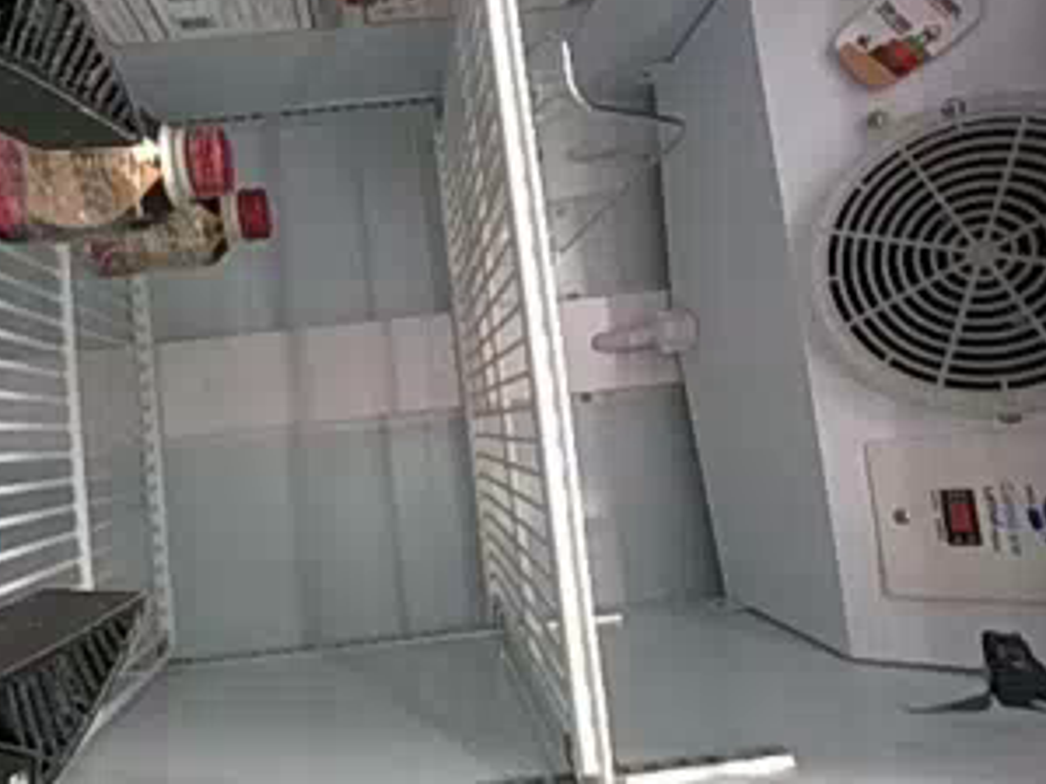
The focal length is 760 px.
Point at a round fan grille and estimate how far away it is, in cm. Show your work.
Location: (981, 257)
Edges: (981, 106), (981, 411)
Apparent size = 411 - 106 = 305 px
Physical size ≈ 17.4 cm
Distance from the camera = focal length × physical size / apparent size = 760 × 17.4 / 305 = 43.4 cm
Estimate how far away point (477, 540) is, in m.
0.679
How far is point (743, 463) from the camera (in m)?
0.582
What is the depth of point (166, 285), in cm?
68.6
